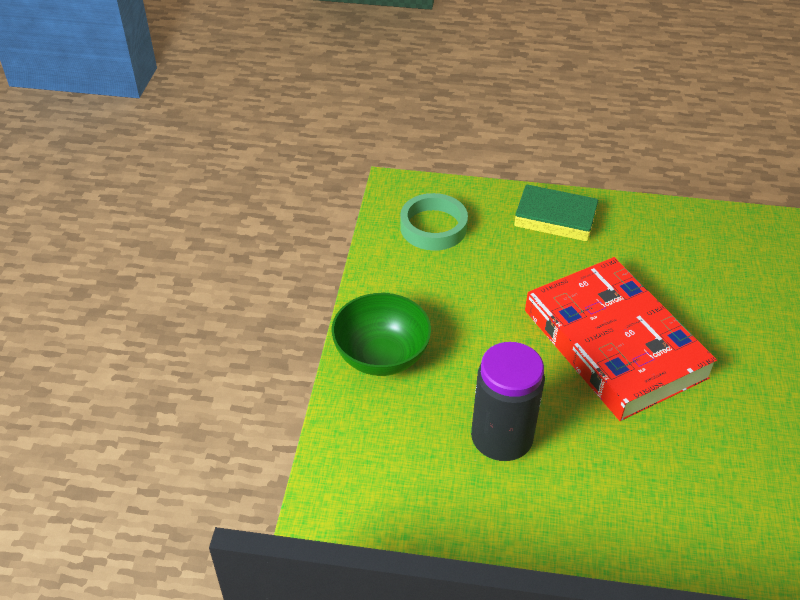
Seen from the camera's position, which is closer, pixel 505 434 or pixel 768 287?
pixel 505 434

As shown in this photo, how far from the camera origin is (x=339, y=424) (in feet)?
3.643

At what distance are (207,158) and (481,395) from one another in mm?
1945

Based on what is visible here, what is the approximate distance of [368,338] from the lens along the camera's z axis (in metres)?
1.197

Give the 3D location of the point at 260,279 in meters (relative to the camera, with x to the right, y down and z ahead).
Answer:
(-0.362, -0.053, 2.422)

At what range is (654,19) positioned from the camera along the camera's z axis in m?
3.331

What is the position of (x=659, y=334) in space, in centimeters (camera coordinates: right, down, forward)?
(32.4, 4.3, 116.4)

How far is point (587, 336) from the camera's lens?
1161 mm

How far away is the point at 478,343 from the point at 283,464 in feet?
3.136

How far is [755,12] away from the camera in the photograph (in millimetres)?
3370

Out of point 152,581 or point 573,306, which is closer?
point 573,306

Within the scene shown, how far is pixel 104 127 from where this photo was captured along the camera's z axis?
112.85 inches

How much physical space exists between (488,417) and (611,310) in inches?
10.55

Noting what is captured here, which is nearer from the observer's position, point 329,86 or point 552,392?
point 552,392

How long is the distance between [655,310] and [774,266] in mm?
231

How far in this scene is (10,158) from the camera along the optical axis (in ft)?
9.050

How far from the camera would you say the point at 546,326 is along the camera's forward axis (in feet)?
3.936
